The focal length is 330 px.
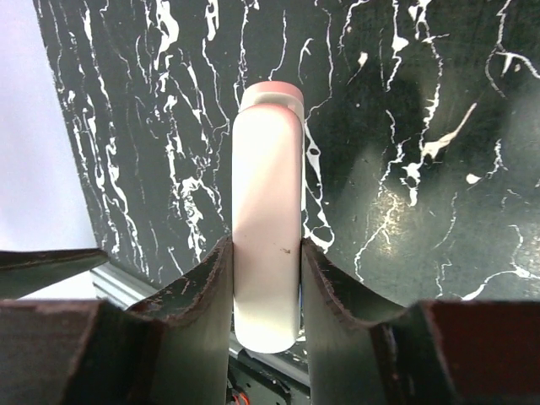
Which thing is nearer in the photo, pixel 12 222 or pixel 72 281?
pixel 12 222

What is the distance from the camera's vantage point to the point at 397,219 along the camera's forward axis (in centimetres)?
20.9

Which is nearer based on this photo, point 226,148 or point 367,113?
point 367,113

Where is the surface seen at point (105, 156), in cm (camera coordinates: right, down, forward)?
(-20.6, -6.1, 40.2)

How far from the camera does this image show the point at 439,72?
16.9 cm

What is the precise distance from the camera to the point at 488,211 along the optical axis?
0.178 m

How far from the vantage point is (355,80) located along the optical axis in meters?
0.196

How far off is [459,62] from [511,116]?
36 mm

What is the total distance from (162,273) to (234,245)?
0.311 meters

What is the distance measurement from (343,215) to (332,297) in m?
0.154

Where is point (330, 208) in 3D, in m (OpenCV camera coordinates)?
(0.041, 0.002, 0.237)

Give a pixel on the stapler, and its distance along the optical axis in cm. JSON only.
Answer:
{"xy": [268, 211], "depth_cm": 13.0}

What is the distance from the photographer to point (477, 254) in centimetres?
18.8

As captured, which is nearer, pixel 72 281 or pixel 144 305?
pixel 144 305

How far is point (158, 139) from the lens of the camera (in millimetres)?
329

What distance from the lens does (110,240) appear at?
0.472m

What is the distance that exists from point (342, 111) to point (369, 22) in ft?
0.167

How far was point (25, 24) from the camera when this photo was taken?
402mm
